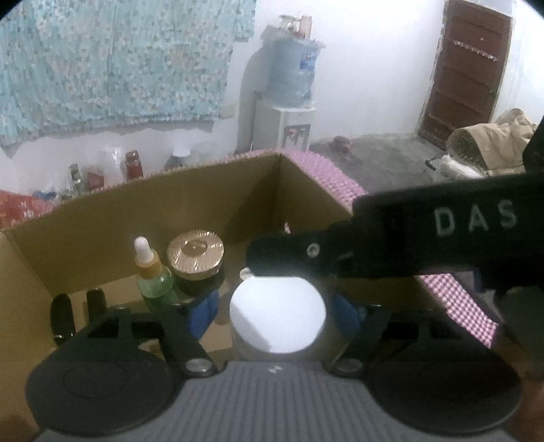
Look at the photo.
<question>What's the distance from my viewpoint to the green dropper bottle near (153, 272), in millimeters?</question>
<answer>about 178 millimeters</answer>
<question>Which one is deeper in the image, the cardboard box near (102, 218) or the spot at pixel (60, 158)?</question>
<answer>the spot at pixel (60, 158)</answer>
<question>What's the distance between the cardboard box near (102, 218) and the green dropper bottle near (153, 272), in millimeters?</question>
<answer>about 84 millimeters</answer>
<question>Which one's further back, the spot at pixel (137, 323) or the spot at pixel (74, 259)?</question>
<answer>the spot at pixel (74, 259)</answer>
